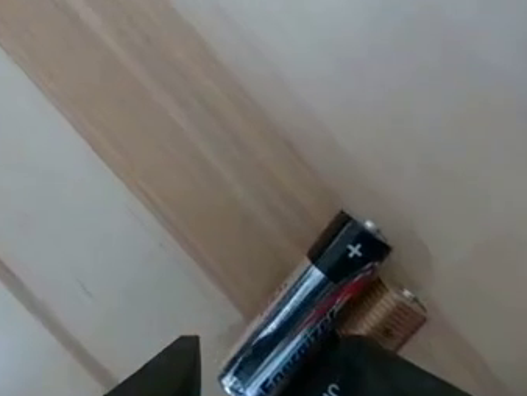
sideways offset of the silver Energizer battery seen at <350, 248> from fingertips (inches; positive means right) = 0.6
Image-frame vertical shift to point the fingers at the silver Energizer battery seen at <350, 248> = up
